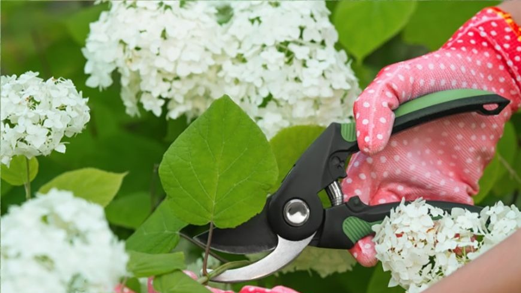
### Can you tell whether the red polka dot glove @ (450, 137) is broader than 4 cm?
yes

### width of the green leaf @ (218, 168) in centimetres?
approximately 6.6 cm

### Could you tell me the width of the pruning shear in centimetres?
approximately 5.9 cm

